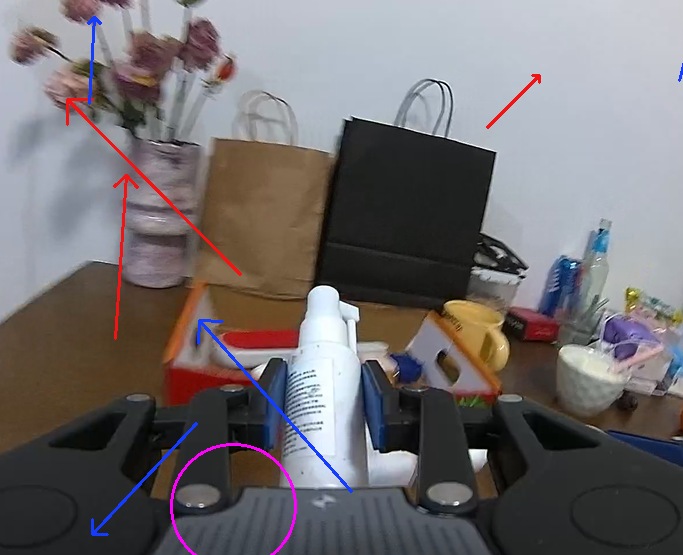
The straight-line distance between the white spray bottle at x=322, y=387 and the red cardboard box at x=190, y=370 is 0.246 m.
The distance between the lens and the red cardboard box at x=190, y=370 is 0.344 m.
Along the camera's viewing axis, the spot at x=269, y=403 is 0.109 m out.
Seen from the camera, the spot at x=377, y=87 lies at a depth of 0.713 m.
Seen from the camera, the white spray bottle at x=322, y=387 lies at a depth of 0.135 m.
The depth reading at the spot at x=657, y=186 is 0.811 m.
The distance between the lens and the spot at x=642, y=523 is 0.045 m.
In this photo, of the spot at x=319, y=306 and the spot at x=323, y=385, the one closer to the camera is the spot at x=323, y=385.
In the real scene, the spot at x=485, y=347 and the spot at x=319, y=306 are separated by 0.482 m, point to point.
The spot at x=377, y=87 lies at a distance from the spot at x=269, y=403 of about 0.713 m.
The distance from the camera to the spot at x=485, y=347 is 0.595 m.
